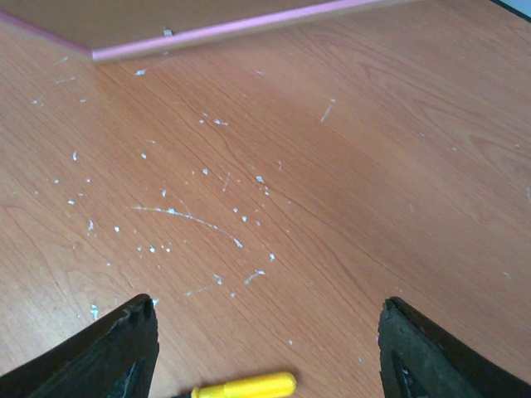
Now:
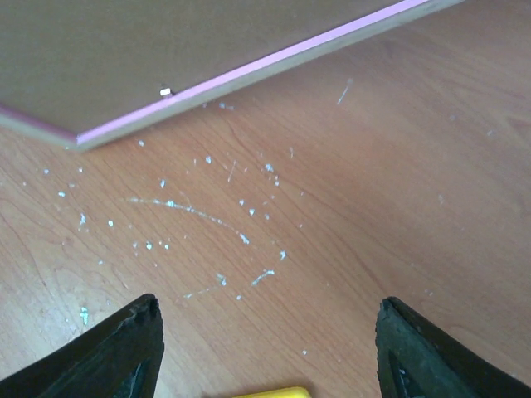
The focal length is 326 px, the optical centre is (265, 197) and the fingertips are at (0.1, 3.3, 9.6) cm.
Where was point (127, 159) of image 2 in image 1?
[131, 170]
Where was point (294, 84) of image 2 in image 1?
[282, 104]
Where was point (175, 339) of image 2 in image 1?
[176, 332]
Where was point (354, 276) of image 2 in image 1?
[334, 275]
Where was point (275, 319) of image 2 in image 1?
[265, 314]
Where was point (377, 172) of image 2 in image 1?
[355, 183]
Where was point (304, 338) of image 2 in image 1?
[290, 330]
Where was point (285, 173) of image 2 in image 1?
[274, 184]
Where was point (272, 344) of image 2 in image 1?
[262, 335]
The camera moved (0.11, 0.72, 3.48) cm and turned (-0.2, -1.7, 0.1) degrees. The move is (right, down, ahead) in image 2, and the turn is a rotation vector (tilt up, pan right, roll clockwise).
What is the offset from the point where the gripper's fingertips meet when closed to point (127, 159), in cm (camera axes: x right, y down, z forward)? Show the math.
Match in image 1: (131, 170)
Lens distortion: small
Corrected for the turn = (131, 170) rotated by (0.2, 1.7, -0.1) degrees = (142, 169)
Disparity in x = 142 - 127 = 15 px
Pixels from centre = 142 - 265 = -123 px
Depth = (focal length * move right - pixels from centre * move ahead) / disparity = (326 * 0.11 - (-123) * 3.48) / 15 = (35.86 - (-428.04)) / 15 = 463.9 / 15 = 30.9 cm
Right of the camera = (x - centre x) * depth / focal length = (127 - 265) * 30.9 / 326 = -13.1 cm
Down from the camera = (y - centre y) * depth / focal length = (159 - 197) * 30.9 / 326 = -3.6 cm
From the fingertips = (right, down, depth) - fingertips = (-13.1, -3.6, 30.9) - (0.1, 3.3, 9.6) = (-13.2, -6.9, 21.3) cm
If I closed now, would that point be between the fingertips? no
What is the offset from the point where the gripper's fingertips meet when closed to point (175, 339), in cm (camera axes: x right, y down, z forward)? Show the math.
Match in image 1: (176, 332)
Lens distortion: small
Corrected for the turn = (176, 332) rotated by (0.2, 1.7, -0.1) degrees = (187, 330)
Disparity in x = 187 - 175 = 12 px
Pixels from centre = 187 - 265 = -78 px
Depth = (focal length * move right - pixels from centre * move ahead) / disparity = (326 * 0.11 - (-78) * 3.48) / 12 = (35.86 - (-271.44)) / 12 = 307.3 / 12 = 25.6 cm
Right of the camera: about -7.1 cm
Down from the camera: about 11.3 cm
From the fingertips = (right, down, depth) - fingertips = (-7.1, 11.3, 25.6) - (0.1, 3.3, 9.6) = (-7.2, 8.0, 16.0) cm
If I closed now, would that point be between the fingertips? no
